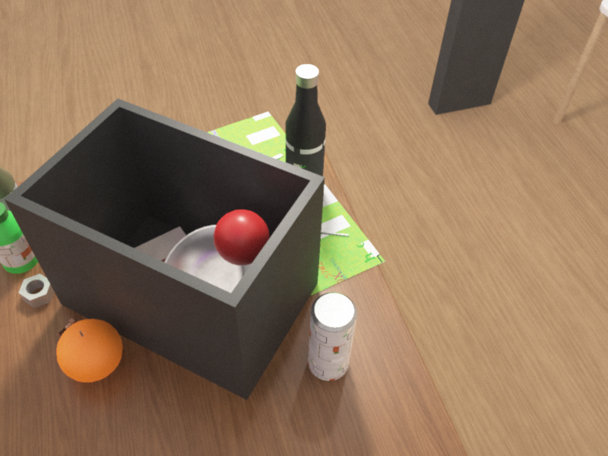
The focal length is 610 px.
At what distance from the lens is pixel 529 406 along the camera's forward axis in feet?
4.938

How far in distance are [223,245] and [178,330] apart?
0.112m

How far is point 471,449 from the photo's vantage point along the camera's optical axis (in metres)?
1.434

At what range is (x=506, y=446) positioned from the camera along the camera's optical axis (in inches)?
56.71

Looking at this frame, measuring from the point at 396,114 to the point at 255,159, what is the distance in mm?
1557

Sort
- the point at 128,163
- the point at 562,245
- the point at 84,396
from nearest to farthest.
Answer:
the point at 84,396
the point at 128,163
the point at 562,245

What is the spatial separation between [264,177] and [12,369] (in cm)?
41.3

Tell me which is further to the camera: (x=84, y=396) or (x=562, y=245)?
(x=562, y=245)

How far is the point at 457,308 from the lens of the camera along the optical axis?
1.681 metres

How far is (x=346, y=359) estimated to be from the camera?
2.477 feet

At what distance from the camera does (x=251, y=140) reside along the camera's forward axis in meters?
1.066

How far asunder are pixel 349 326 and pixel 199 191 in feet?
0.955

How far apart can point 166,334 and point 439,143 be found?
1567 millimetres

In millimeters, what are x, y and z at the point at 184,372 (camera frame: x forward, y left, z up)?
(787, 155, -188)

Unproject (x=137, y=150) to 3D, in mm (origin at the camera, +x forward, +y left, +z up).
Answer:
(831, 227, 107)

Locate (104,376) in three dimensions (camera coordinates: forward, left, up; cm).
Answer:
(75.4, 24.8, -18.4)

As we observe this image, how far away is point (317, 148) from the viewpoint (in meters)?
0.893

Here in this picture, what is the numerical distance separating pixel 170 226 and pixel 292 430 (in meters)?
0.370

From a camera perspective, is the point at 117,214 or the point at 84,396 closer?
the point at 84,396

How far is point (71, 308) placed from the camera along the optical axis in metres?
0.837

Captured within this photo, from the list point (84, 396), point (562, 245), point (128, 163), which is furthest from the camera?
point (562, 245)

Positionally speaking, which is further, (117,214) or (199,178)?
(117,214)

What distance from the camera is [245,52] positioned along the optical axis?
2.417 metres
